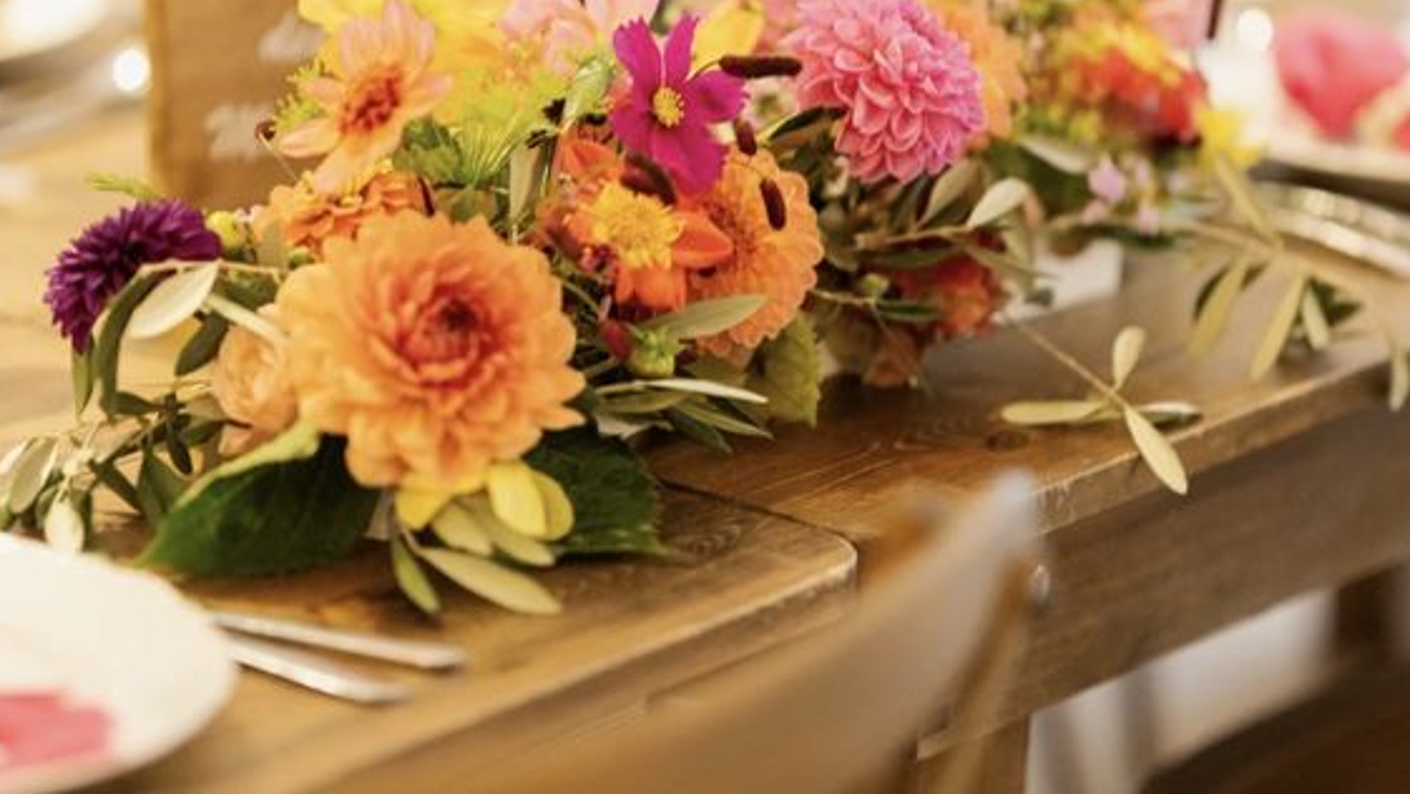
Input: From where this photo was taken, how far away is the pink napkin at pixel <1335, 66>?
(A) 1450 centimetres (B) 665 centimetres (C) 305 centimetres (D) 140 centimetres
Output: (C)
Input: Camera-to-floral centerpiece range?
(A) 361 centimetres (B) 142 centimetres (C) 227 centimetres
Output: (C)
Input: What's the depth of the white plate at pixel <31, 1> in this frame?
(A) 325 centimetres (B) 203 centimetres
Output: (A)
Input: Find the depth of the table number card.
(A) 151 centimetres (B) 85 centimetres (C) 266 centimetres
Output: (C)
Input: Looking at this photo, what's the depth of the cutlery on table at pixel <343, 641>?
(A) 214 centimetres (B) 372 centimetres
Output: (A)
